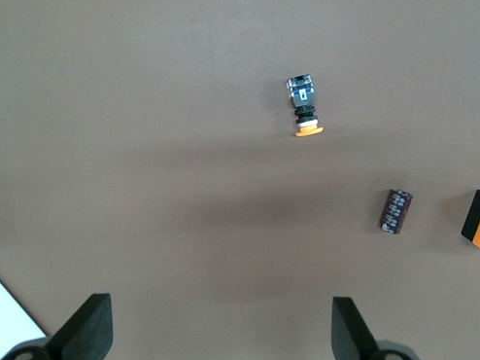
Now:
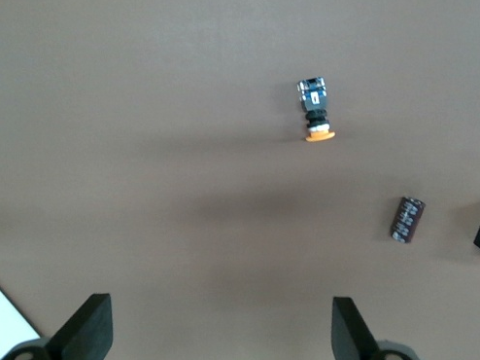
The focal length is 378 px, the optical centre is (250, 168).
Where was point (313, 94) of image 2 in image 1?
[301, 91]
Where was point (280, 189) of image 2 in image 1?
[272, 183]
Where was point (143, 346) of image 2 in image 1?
[142, 340]
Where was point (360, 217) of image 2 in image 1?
[350, 210]
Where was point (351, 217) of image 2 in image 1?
[341, 210]
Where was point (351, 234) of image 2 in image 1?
[342, 226]
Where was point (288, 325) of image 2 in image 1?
[282, 317]
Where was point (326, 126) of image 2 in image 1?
[315, 122]
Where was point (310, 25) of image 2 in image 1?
[297, 25]
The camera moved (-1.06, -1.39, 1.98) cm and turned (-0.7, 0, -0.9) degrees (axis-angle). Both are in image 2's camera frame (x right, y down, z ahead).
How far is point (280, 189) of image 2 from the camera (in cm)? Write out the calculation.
Same point in image 1: (272, 183)
Lens distortion: small
With the camera's turn undone = (272, 183) rotated by (0.7, 0, 0.9) degrees = (272, 179)
Parallax in y = 179 − 189 = -10 px
Pixels from centre = 179 − 168 = 11 px
Depth = (focal length × move down − pixels from centre × move ahead) / parallax = (378 × (-1.39) − 11 × 1.98) / (-10) = (-525.42 − 21.78) / (-10) = -547.2 / (-10) = 54.7 cm
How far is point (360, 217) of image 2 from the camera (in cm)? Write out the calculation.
Same point in image 1: (350, 210)
Lens distortion: small
With the camera's turn undone = (350, 210) rotated by (0.7, 0, 0.9) degrees = (349, 207)
Parallax in x = 349 − 360 = -11 px
Pixels from centre = 349 − 250 = 99 px
Depth = (focal length × move right − pixels from centre × move ahead) / parallax = (378 × (-1.06) − 99 × 1.98) / (-11) = (-400.68 − 196.02) / (-11) = -596.7 / (-11) = 54.2 cm
